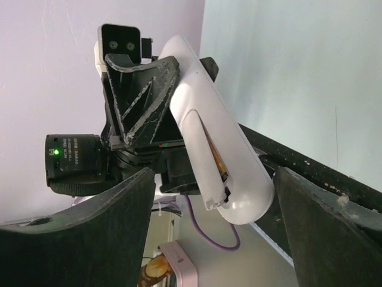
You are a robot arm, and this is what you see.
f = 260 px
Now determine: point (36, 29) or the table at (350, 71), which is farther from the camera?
It's point (36, 29).
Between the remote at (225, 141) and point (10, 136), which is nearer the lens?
the remote at (225, 141)
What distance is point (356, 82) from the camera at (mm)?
That's 266 mm.
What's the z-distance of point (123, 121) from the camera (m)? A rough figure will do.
I'd estimate 0.22 m.
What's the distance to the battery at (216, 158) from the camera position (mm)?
150 mm or so.
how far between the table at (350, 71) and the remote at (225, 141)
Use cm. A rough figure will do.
I get 22 cm.
